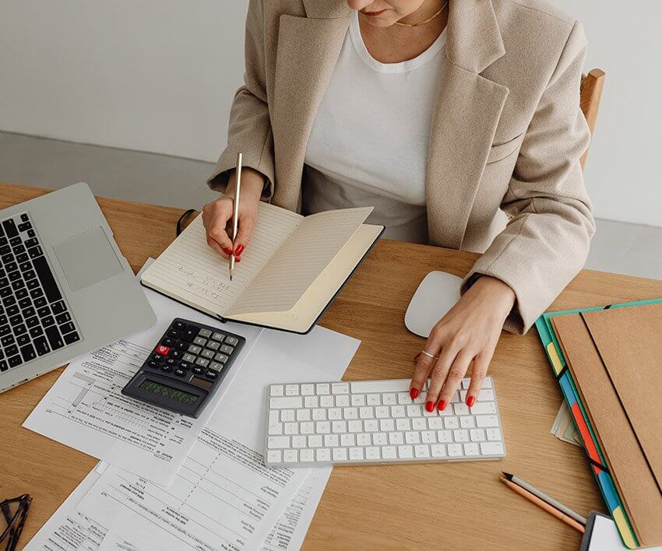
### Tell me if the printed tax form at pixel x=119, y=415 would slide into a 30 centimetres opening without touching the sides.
yes

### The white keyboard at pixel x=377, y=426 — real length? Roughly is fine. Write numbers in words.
twenty-seven centimetres

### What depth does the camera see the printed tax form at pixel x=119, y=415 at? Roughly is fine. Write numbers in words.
one hundred eleven centimetres

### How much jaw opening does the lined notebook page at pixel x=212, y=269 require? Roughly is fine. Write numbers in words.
twelve centimetres

